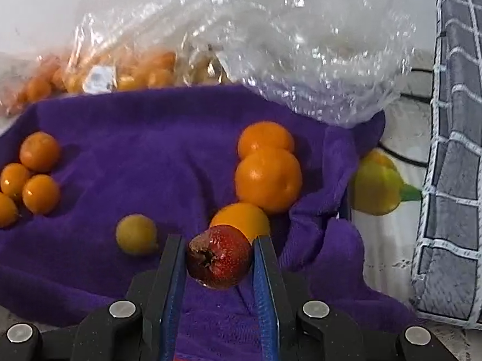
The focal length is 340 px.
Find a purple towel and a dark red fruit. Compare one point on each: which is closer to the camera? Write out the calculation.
Purple towel: pixel (156, 153), depth ≈ 28.5 cm
Dark red fruit: pixel (219, 255), depth ≈ 10.8 cm
Comparison: 10.8 < 28.5
Answer: dark red fruit
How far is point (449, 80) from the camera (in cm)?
21.9
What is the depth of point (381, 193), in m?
0.216
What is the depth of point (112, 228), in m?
0.230
